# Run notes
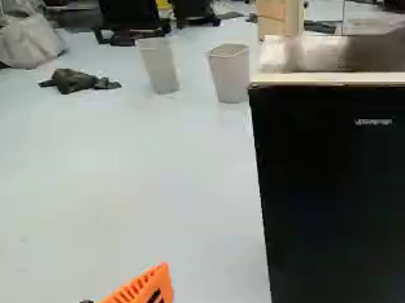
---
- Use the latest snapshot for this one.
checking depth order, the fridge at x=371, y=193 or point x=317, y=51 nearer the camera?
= fridge at x=371, y=193
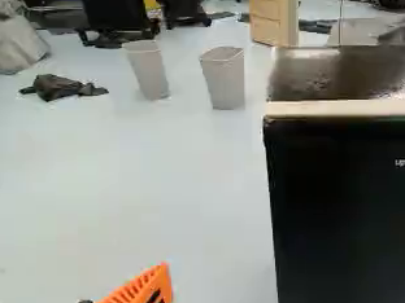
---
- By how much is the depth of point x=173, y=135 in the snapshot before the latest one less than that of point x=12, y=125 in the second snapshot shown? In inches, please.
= 19.3
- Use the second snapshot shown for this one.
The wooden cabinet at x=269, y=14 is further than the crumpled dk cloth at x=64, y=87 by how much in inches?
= 21.2
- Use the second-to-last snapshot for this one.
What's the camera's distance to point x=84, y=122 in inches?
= 105.0
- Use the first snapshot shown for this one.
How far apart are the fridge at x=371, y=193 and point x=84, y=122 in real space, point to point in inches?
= 93.5
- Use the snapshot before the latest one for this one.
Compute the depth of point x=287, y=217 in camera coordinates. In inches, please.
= 28.2
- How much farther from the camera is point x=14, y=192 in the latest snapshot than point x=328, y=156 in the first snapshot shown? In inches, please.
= 53.0
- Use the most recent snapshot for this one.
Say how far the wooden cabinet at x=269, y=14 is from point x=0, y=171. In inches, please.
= 114.3
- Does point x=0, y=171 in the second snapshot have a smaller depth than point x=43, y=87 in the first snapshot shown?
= Yep.
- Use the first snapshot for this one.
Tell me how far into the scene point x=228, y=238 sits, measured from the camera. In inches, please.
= 52.6
